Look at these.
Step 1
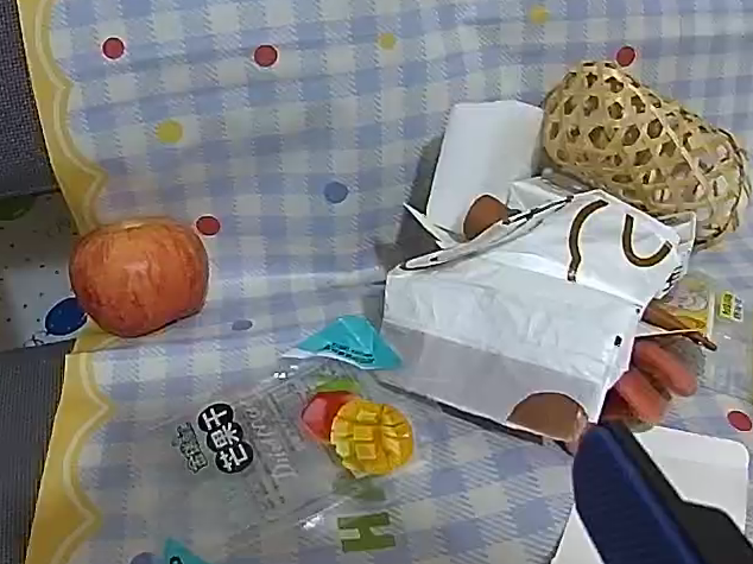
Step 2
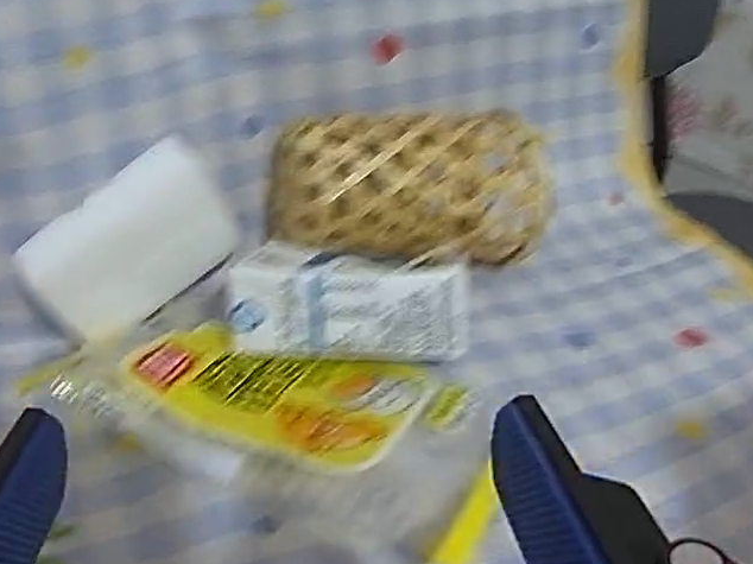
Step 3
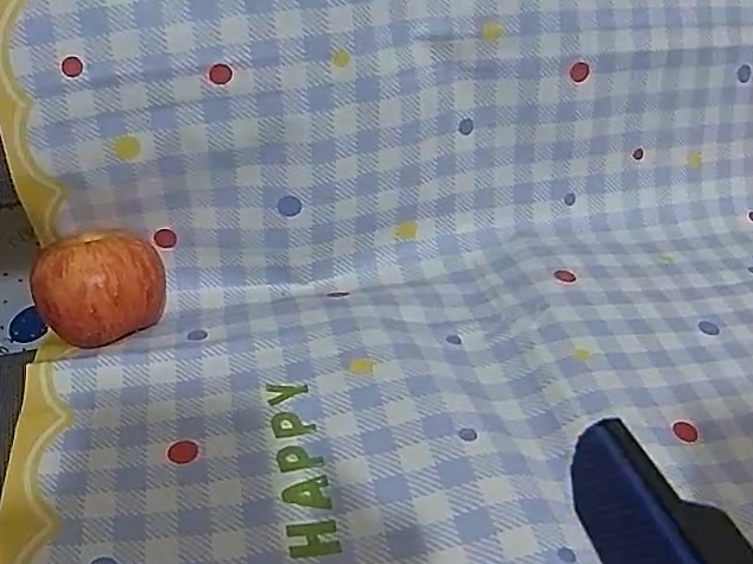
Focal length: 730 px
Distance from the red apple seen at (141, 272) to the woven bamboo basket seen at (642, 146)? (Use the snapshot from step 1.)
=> approx. 11.7 inches
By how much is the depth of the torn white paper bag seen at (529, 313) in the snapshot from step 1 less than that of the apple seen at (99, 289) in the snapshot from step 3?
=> 4.2 inches
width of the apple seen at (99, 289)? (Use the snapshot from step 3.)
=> approx. 3.2 inches
